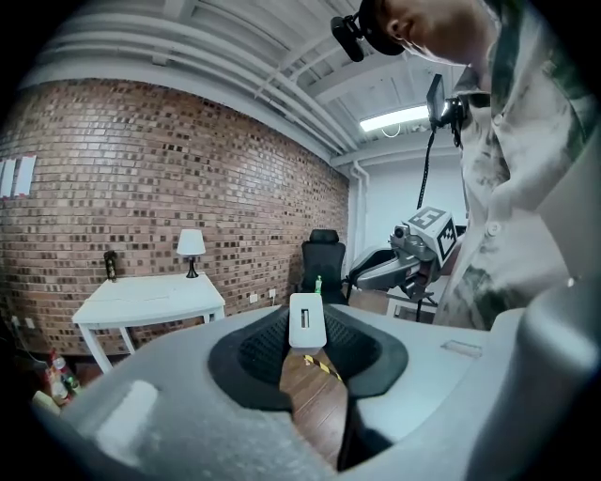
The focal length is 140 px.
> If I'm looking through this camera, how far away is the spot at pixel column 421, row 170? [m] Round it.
Around 1.9 meters.
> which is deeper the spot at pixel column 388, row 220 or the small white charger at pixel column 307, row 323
It's the spot at pixel column 388, row 220.
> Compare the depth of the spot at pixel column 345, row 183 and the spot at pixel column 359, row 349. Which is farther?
Looks like the spot at pixel column 345, row 183.
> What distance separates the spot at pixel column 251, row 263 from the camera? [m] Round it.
1.4 meters, roughly.
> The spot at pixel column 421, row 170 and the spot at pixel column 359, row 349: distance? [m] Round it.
Close to 3.1 meters.
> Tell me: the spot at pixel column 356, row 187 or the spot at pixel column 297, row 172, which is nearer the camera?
That's the spot at pixel column 297, row 172.
